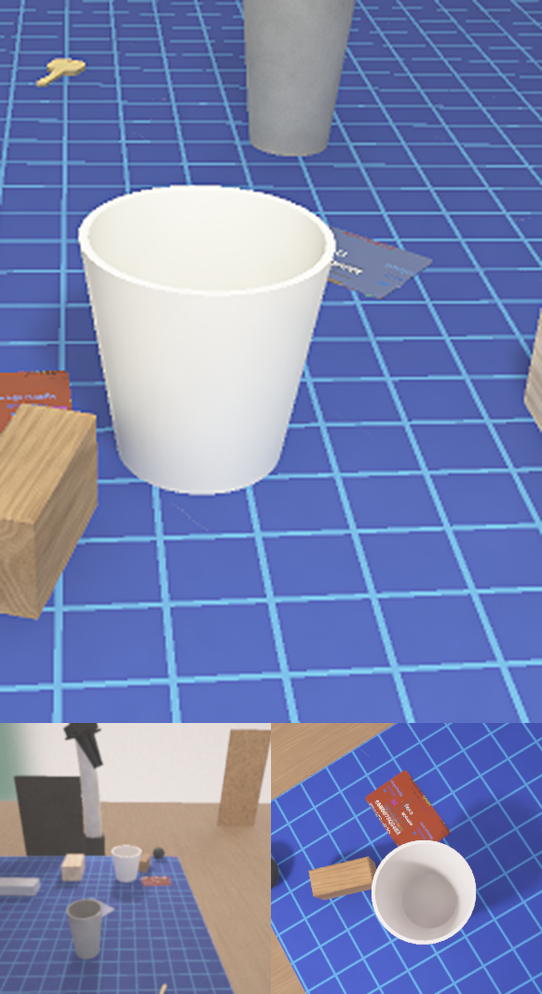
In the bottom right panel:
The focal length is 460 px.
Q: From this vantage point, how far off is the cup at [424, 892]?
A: 47.0 centimetres
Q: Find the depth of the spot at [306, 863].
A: 49.4 centimetres
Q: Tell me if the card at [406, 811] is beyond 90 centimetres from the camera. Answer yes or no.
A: no
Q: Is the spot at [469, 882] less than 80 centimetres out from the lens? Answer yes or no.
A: yes
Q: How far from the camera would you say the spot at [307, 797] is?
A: 50.8 centimetres
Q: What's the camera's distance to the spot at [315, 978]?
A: 47.0 centimetres
